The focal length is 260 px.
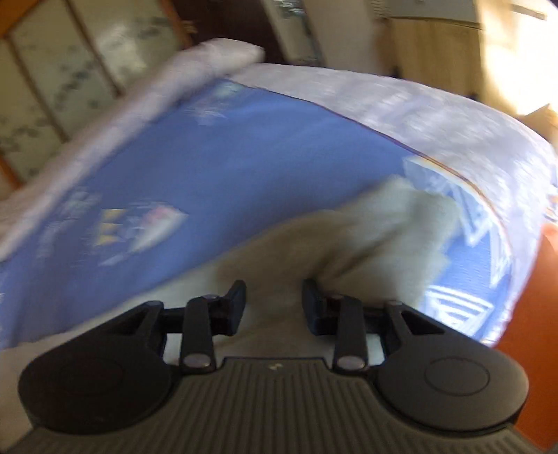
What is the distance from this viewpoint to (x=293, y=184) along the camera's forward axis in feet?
0.94

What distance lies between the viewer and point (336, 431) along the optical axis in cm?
3.6

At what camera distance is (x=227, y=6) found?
179.7 cm

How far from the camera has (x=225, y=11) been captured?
5.932 ft

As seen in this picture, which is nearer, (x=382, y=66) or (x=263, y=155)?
(x=263, y=155)

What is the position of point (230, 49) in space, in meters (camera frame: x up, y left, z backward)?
(0.649, 0.165, -0.796)

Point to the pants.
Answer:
[366, 230]

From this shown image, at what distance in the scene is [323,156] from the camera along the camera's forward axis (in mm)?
299

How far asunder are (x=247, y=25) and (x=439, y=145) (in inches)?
102.30

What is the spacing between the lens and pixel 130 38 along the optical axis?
1.46 m

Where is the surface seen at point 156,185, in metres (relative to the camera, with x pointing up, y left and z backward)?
(0.072, 0.219, -0.443)

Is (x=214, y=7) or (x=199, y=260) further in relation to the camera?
(x=214, y=7)

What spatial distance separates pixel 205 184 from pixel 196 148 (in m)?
0.15

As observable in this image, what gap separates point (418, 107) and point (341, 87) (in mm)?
178

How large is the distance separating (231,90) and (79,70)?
6.122ft

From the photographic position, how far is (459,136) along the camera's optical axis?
217 mm

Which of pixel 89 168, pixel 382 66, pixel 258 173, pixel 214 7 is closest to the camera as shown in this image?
pixel 258 173

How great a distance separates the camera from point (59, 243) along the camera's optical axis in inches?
19.40
